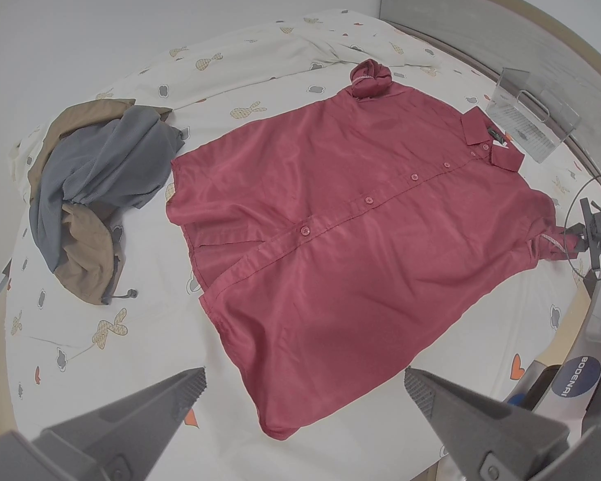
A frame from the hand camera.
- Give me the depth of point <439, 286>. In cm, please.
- approx. 23.0 cm
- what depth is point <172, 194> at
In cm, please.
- approx. 34.7 cm
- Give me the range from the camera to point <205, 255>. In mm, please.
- approx. 269 mm
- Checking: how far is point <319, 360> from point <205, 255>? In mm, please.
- approx. 193 mm
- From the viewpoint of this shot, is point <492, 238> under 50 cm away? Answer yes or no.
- yes
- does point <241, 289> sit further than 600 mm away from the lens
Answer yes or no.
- no
